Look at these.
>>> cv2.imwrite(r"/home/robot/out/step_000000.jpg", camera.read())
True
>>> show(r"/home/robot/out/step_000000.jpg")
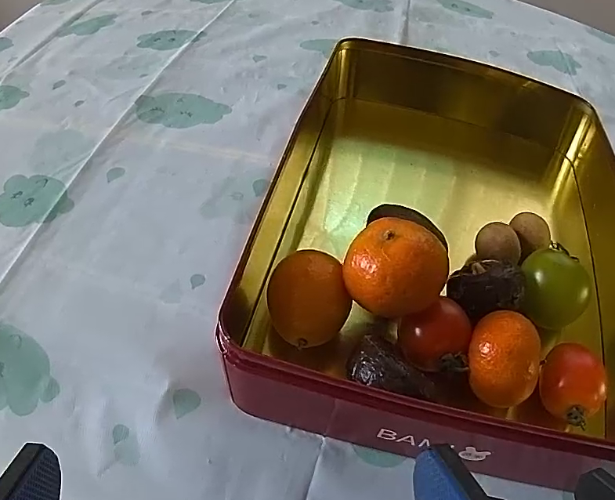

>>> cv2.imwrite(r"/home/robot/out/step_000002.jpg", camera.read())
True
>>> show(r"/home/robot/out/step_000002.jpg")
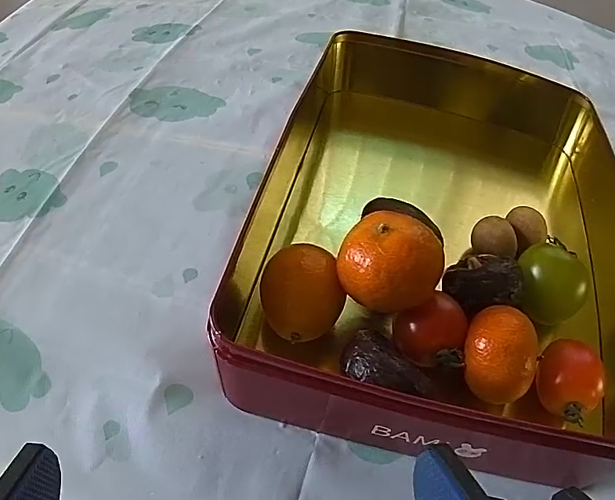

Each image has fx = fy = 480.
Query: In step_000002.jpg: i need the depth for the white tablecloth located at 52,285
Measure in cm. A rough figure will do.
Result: 22
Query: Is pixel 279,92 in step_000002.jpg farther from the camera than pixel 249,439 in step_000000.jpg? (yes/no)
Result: yes
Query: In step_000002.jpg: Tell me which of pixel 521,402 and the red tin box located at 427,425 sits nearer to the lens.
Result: red tin box located at 427,425
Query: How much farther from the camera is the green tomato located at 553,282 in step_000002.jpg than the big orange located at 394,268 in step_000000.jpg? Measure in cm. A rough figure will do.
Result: 3
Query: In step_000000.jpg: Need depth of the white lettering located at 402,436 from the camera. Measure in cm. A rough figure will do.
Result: 16
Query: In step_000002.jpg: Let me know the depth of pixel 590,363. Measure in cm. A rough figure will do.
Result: 17
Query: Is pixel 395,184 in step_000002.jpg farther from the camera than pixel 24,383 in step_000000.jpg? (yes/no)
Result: yes
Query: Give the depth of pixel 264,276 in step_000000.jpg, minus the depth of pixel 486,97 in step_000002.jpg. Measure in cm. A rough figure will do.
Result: -9
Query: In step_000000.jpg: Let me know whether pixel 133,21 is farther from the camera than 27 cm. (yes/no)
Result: yes
